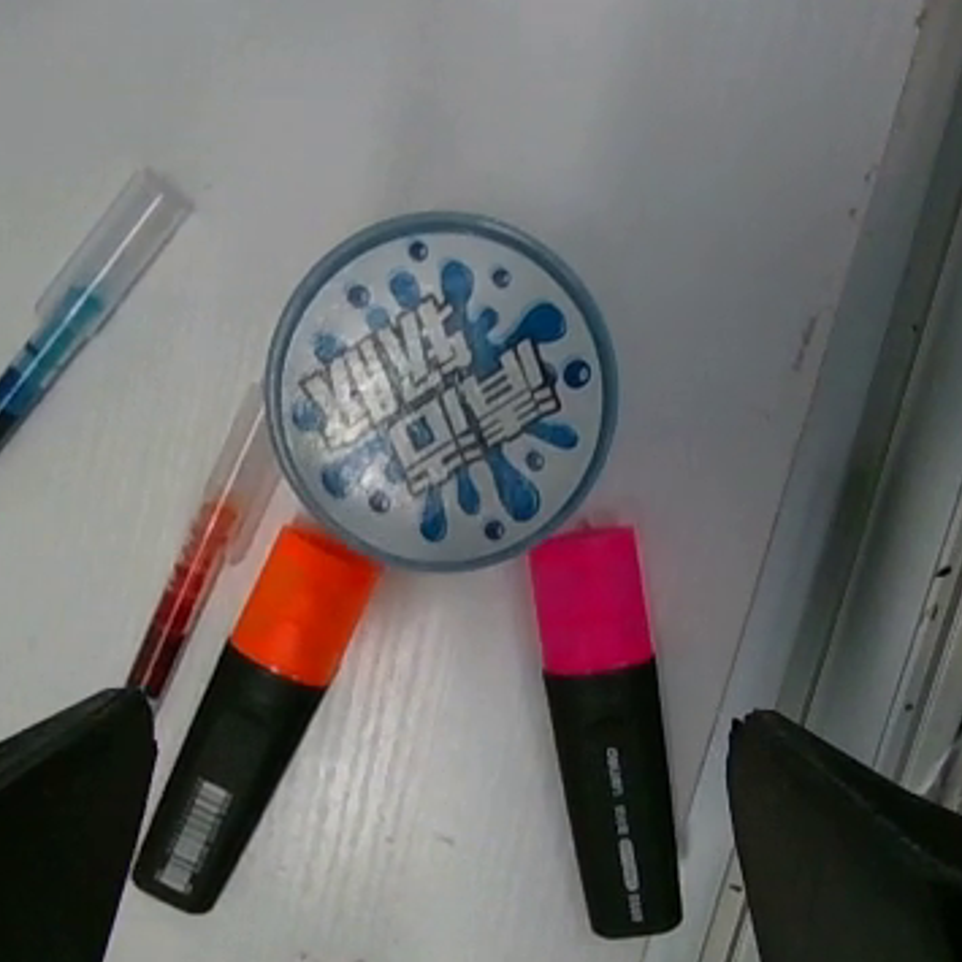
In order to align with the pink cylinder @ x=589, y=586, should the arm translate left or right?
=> Right, I think.
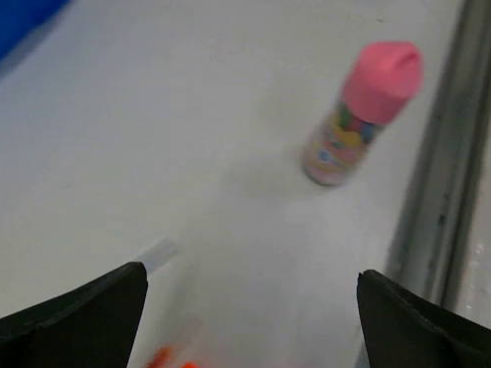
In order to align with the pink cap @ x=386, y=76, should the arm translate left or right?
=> Right, I think.
